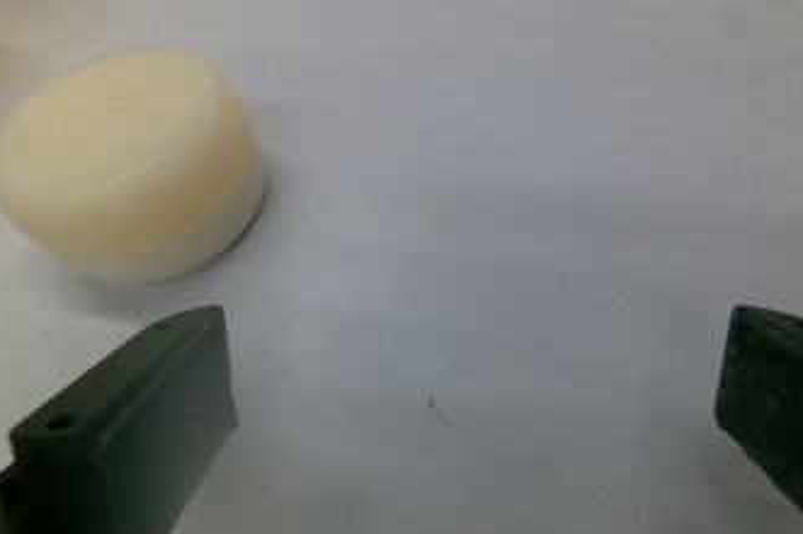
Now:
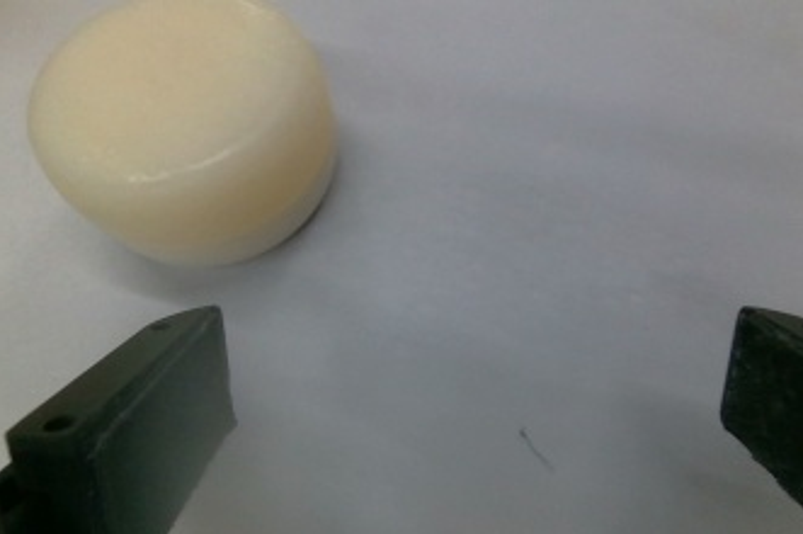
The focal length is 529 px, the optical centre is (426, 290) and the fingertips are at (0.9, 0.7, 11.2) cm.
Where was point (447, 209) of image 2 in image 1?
[368, 218]
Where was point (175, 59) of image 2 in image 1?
[112, 100]
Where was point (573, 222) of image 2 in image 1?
[486, 218]
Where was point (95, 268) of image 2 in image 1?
[48, 296]
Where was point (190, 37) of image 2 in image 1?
[126, 83]
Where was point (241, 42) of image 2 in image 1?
[168, 82]
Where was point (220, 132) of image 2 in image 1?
[146, 148]
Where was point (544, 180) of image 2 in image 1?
[458, 186]
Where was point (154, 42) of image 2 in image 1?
[95, 90]
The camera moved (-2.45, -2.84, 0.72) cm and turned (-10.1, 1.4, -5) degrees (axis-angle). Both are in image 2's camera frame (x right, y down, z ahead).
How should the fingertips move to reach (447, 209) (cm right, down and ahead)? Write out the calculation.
Same point in image 1: (368, 218)
Lens distortion: small
With the camera's turn undone = (368, 218) rotated by (10.1, -1.4, 5) degrees = (363, 114)
Shift in y = 114 - 209 = -95 px
Pixels from centre = 114 - 290 = -176 px
Depth = (focal length · move down - pixels from centre · move ahead) / shift = (529 · (-2.84) - (-176) · 0.72) / (-95) = (-1502.36 - (-126.72)) / (-95) = -1375.64 / (-95) = 14.5 cm
Right of the camera = (x - centre x) · depth / focal length = (447 - 426) · 14.5 / 529 = 0.6 cm
Down from the camera = (y - centre y) · depth / focal length = (209 - 290) · 14.5 / 529 = -2.2 cm
From the fingertips = (right, down, depth) - fingertips = (0.6, -2.2, 14.5) - (0.9, 0.7, 11.2) = (-0.3, -2.9, 3.3) cm
Between the fingers? no
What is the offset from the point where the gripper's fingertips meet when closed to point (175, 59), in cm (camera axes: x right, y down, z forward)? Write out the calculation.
Same point in image 1: (112, 100)
Lens distortion: small
With the camera's turn undone = (112, 100) rotated by (10.1, -1.4, 5) degrees = (89, -49)
Shift in y = -49 - 59 = -108 px
Pixels from centre = -49 - 290 = -339 px
Depth = (focal length · move down - pixels from centre · move ahead) / shift = (529 · (-2.84) - (-339) · 0.72) / (-108) = (-1502.36 - (-244.08)) / (-108) = -1258.28 / (-108) = 11.7 cm
Right of the camera = (x - centre x) · depth / focal length = (175 - 426) · 11.7 / 529 = -5.6 cm
Down from the camera = (y - centre y) · depth / focal length = (59 - 290) · 11.7 / 529 = -5.1 cm
From the fingertips = (right, down, depth) - fingertips = (-5.6, -5.1, 11.7) - (0.9, 0.7, 11.2) = (-6.5, -5.8, 0.5) cm
Between the fingers? no
